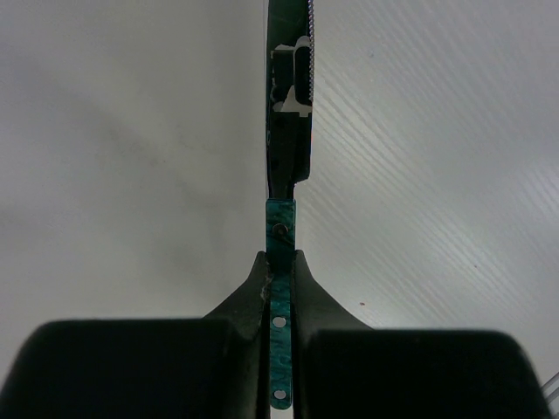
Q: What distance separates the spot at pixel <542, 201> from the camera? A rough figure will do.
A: about 9 inches
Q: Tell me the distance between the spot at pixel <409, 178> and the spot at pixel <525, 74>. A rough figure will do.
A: about 3 inches
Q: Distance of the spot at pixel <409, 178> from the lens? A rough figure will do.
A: about 8 inches
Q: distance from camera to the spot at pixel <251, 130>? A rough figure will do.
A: about 6 inches
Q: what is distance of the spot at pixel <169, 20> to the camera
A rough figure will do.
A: about 6 inches
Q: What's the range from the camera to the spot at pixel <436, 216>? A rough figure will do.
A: about 8 inches
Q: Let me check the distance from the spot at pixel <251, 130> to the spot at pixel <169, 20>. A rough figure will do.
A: about 2 inches
